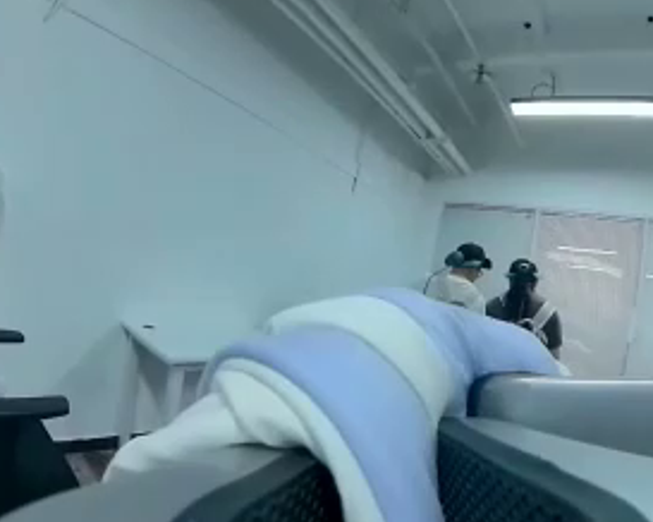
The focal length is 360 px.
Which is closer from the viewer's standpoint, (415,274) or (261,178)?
(261,178)

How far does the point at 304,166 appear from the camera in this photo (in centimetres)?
254.7

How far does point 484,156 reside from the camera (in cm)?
350.8

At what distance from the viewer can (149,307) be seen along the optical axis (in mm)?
1877

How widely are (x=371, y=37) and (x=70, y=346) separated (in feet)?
9.504

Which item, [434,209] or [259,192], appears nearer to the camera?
[259,192]

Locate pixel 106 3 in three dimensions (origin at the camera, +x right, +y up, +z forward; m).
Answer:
(-1.096, 1.193, 1.401)

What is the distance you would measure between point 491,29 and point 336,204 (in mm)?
2037

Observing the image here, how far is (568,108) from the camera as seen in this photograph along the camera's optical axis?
6.729 ft

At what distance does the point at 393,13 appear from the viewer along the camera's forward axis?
2.680 meters

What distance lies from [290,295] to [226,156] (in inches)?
41.90

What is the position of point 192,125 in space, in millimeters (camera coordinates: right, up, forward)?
(-746, 727, 1888)

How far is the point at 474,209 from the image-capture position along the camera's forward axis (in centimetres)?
350.4

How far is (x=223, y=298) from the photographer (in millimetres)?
2214

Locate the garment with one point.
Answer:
(355,460)

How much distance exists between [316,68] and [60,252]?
80.29 inches

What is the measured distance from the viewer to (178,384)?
1.485 m

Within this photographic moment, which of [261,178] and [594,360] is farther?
[594,360]
